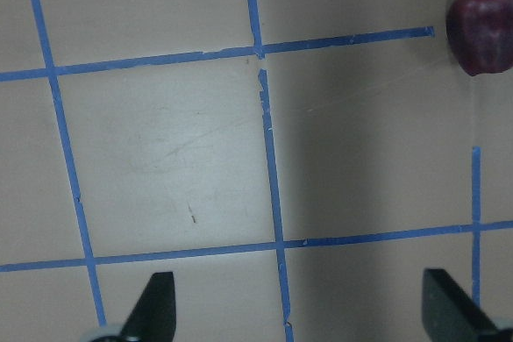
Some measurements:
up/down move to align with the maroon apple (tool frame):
up: 14 cm
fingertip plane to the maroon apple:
24 cm
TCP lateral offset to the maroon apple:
right: 20 cm
